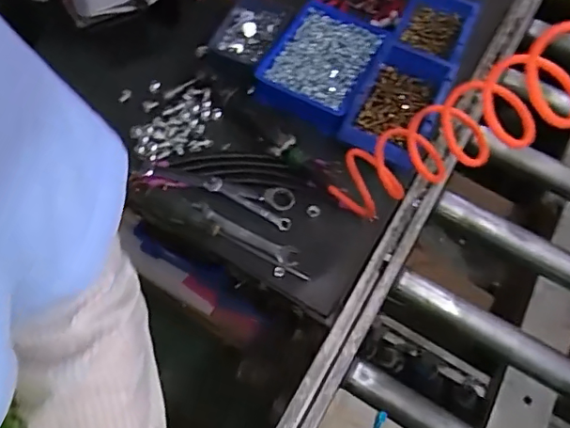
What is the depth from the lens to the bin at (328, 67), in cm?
82.0
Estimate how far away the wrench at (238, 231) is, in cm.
71.2
